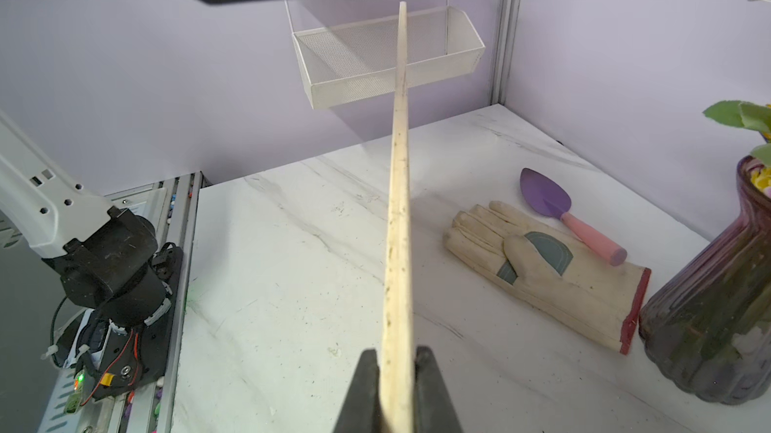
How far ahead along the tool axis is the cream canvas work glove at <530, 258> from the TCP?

Still 11.5in.

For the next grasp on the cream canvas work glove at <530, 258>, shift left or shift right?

Right!

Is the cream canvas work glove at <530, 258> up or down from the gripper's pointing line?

Move the gripper down.

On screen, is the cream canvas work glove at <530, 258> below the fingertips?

No.

